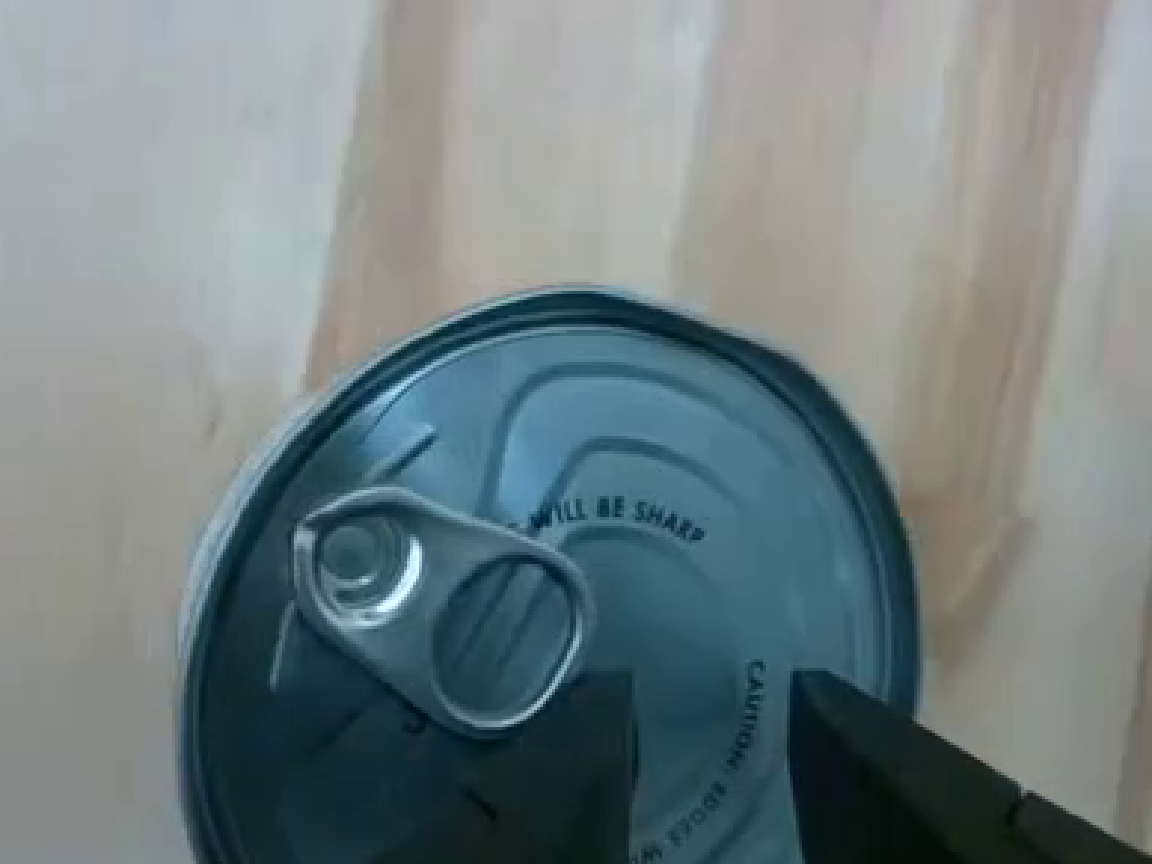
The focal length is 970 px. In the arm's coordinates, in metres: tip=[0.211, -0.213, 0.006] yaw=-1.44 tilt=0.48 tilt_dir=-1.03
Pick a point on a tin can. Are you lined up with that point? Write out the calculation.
Tin can: pixel (550, 636)
Spot straight below the gripper: (688, 691)
Offset right in the picture ≈ -0.016 m
Offset up in the picture ≈ 0.008 m
Picture right, in the arm's axes = (cos(yaw), sin(yaw)) = (cos(-1.44), sin(-1.44)) = (0.130, -0.991)
Picture up, in the arm's axes = (-sin(yaw), cos(yaw)) = (0.991, 0.130)
Move = offset right × picture right + offset up × picture up = -0.016 × (0.130, -0.991) + 0.008 × (0.991, 0.130) = (0.006, 0.017) m
Target = tip + move = (0.211, -0.213) + (0.006, 0.017) = (0.217, -0.196) m
Length of the move = √(0.006² + 0.017²) = 0.018 m
Lined up (within 0.02 m)? 0.018 < 0.02, so yes
